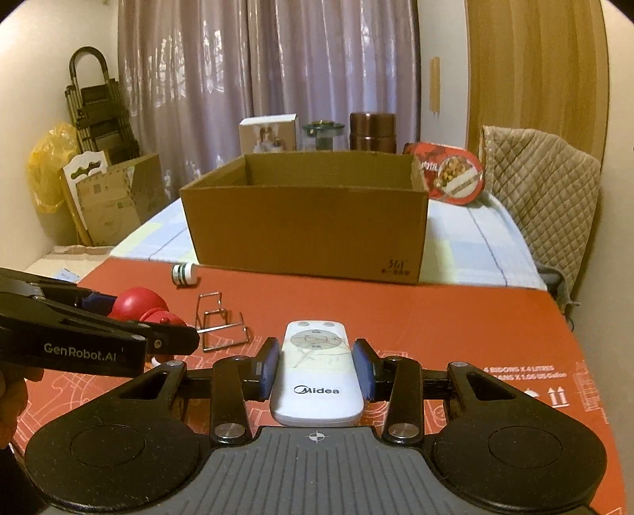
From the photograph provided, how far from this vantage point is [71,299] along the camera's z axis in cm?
15.4

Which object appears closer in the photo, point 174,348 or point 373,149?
point 174,348

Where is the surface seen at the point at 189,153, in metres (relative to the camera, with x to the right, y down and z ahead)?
(-0.796, -0.757, 1.622)

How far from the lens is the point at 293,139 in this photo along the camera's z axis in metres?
0.62

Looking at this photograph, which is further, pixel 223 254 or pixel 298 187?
pixel 223 254

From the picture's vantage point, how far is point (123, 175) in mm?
1010

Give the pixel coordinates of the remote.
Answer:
[317, 372]

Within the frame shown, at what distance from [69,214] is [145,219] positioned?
1.718 ft

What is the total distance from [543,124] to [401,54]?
931mm

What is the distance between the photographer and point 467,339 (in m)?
0.29

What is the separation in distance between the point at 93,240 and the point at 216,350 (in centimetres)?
137.6

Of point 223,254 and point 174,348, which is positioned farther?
point 223,254

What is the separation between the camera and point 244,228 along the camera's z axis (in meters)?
0.39

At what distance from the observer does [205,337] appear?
12.46 inches

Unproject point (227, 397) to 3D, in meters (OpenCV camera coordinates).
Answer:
(-0.023, 0.032, 0.070)

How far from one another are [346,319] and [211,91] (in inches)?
64.76

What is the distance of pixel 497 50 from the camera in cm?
47.4

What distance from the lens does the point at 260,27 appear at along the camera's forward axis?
3.603ft
